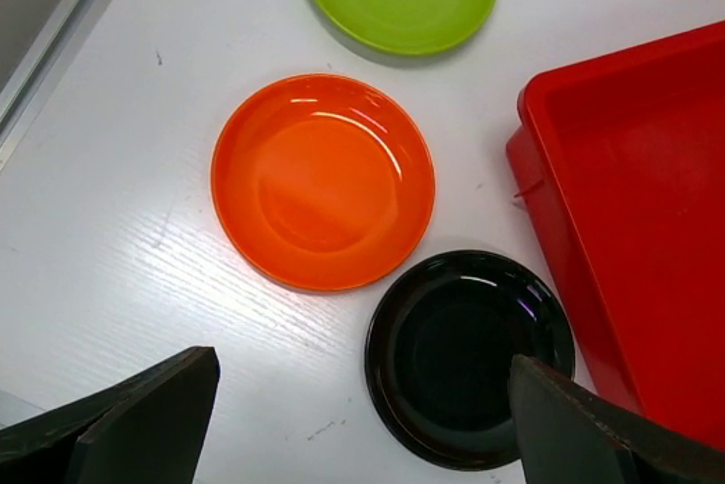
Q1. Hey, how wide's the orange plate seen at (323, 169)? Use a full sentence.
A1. Measured across, the orange plate seen at (323, 169) comes to 14.9 centimeters.

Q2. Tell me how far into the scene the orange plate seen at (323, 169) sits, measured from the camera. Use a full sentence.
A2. The orange plate seen at (323, 169) is at a depth of 37.8 centimeters.

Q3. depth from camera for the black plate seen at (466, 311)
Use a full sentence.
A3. Seen from the camera, the black plate seen at (466, 311) lies at a depth of 38.2 centimeters.

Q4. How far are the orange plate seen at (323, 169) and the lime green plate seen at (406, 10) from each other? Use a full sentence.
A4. The Euclidean distance from the orange plate seen at (323, 169) to the lime green plate seen at (406, 10) measures 14.0 centimeters.

